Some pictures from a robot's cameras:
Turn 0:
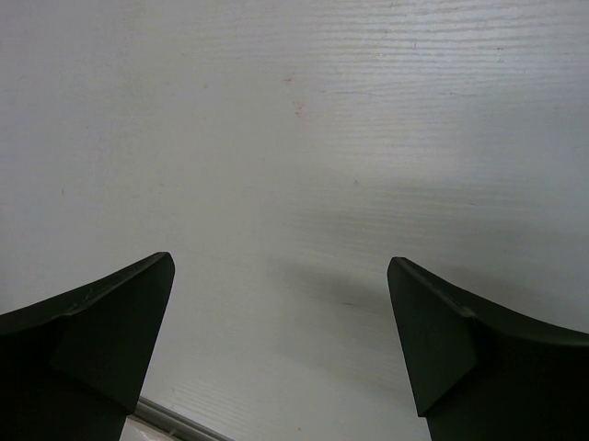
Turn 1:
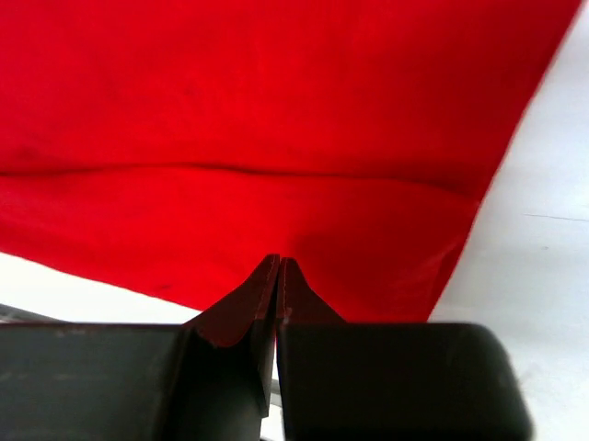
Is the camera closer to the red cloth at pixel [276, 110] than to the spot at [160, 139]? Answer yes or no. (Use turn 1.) Yes.
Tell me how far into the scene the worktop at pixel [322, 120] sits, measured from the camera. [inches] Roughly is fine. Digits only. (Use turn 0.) 9
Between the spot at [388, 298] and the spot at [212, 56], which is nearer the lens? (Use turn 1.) spot at [212, 56]
